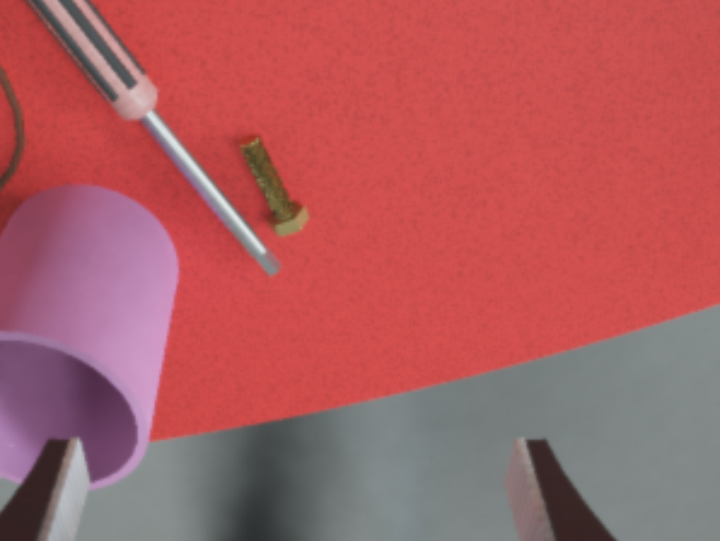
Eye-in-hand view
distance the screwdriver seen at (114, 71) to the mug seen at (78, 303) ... 3 inches
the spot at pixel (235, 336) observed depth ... 12 inches
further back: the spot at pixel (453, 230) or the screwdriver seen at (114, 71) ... the spot at pixel (453, 230)
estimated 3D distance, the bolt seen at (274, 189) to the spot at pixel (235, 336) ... 3 inches
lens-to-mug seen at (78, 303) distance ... 8 inches
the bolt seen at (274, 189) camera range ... 10 inches
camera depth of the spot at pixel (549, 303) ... 12 inches
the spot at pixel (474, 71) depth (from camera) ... 10 inches
